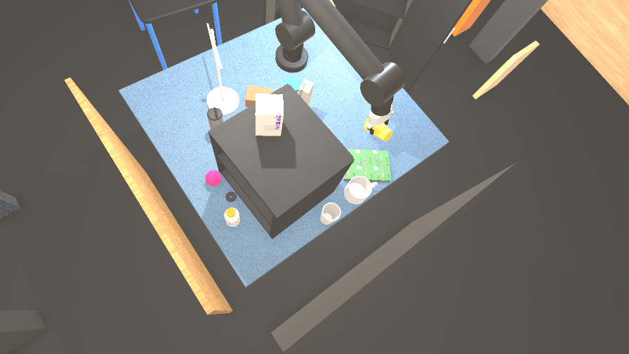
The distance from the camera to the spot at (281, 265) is 1.98 metres.
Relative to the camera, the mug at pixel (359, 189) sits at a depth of 1.38 metres.
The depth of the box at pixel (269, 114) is 0.95 metres.
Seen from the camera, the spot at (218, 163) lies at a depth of 1.23 metres.
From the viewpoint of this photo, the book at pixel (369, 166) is 1.41 metres away.
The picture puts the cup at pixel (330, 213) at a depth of 1.32 metres.
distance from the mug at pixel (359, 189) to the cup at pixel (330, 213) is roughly 0.15 metres
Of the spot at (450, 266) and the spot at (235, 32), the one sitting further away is the spot at (235, 32).
